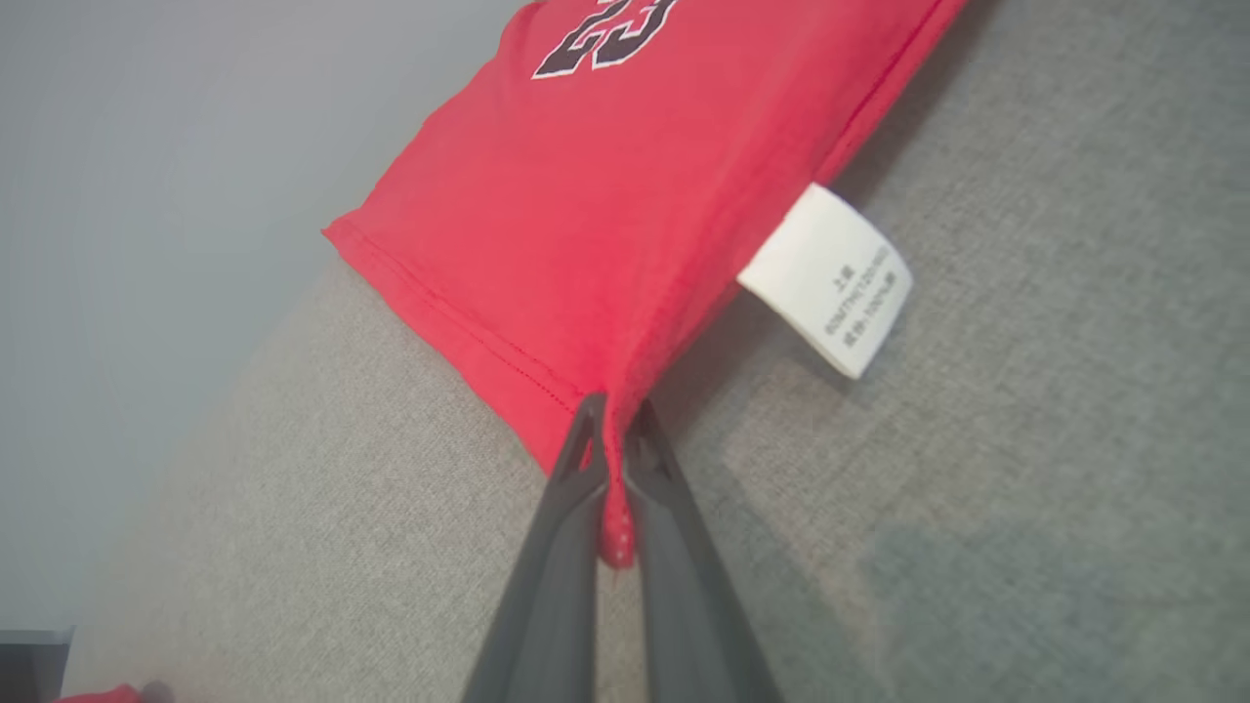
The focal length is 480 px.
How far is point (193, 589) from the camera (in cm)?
20.1
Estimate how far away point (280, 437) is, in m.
0.218
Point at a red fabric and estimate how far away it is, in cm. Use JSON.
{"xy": [588, 191], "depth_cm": 16.4}
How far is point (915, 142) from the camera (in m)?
0.130
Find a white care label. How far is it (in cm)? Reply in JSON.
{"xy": [826, 271], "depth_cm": 9.3}
